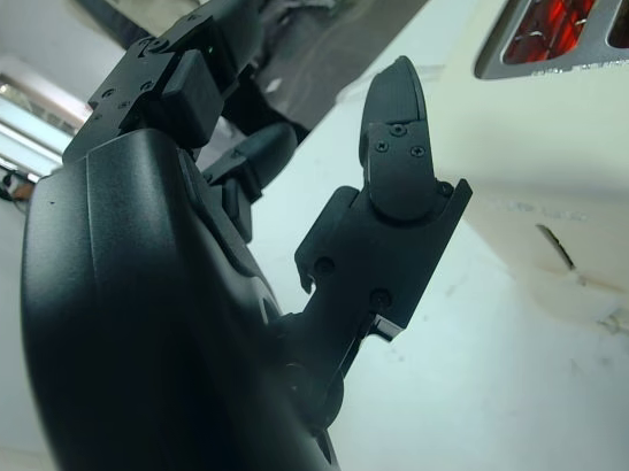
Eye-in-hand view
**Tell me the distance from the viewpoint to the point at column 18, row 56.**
305.2 centimeters.

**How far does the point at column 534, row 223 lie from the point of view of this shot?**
13.8 centimeters.

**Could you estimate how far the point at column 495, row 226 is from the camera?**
16.4 centimeters.

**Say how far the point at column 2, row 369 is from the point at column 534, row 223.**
205.2 centimeters.

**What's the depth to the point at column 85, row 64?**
313.0 centimeters.

